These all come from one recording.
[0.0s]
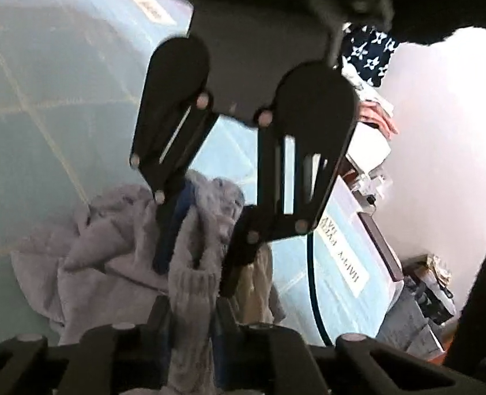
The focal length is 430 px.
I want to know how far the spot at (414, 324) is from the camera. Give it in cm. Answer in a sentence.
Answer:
The depth is 154.5 centimeters.
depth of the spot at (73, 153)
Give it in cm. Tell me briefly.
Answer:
About 42.2 centimeters.
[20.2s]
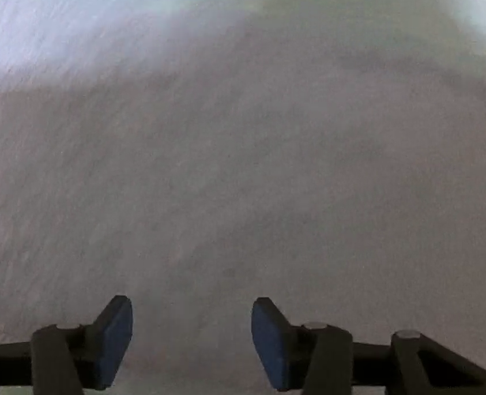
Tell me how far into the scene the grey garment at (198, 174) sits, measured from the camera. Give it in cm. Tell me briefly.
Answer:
Approximately 22.7 centimeters.
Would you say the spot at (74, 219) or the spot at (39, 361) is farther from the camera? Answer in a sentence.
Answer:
The more distant is the spot at (74, 219).
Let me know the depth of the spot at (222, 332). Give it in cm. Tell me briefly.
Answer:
19.4 centimeters from the camera.
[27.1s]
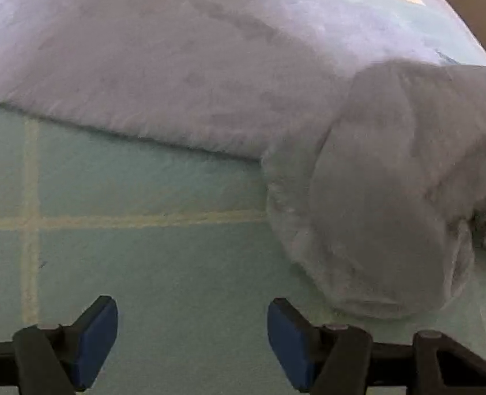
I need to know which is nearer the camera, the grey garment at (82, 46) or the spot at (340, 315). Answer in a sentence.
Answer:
It's the spot at (340, 315).
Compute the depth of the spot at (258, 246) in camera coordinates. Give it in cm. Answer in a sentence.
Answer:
That's 26.8 centimeters.
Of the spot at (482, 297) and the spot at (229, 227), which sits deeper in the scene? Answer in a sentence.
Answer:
That's the spot at (482, 297).
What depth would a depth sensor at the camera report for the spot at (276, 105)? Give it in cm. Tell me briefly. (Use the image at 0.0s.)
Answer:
Roughly 20.7 centimeters from the viewpoint.
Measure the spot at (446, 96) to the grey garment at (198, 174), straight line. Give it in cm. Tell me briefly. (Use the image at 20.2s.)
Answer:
Somewhere around 21.6 centimeters.
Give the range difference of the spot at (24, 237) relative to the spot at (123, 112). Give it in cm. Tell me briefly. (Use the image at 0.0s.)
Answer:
Looks like -20.4 centimeters.
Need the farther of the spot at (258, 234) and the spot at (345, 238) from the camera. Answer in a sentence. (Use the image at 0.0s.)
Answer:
The spot at (345, 238) is further away.
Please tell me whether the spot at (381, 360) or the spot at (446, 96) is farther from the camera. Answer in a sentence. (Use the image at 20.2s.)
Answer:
The spot at (446, 96), it's more distant.
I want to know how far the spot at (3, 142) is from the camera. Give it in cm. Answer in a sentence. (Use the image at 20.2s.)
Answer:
The spot at (3, 142) sits about 20.8 centimeters away.
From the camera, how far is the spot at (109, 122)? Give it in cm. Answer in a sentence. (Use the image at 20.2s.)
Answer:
I'd say 22.8 centimeters.
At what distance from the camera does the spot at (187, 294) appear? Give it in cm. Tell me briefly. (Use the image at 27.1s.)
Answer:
Depth: 23.4 centimeters.
